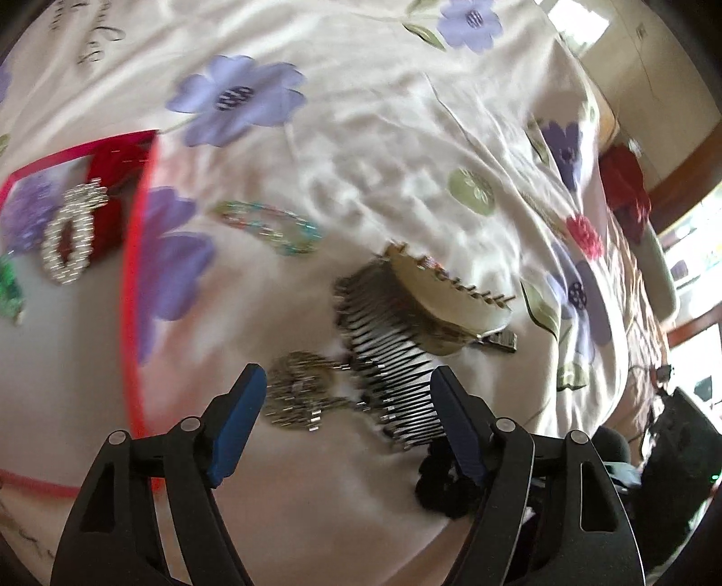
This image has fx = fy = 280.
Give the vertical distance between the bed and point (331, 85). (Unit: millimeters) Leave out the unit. 25
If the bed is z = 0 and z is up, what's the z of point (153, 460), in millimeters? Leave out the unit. 86
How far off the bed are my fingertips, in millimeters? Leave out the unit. 41
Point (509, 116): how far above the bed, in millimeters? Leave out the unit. 25
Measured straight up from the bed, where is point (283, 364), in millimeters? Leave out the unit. 0
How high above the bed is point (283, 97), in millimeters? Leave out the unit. 18
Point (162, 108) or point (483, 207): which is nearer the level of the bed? point (483, 207)
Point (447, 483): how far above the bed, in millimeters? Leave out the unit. 33
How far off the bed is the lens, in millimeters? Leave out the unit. 170
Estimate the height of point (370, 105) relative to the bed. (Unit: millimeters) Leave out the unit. 18
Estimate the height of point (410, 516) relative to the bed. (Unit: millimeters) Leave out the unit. 21
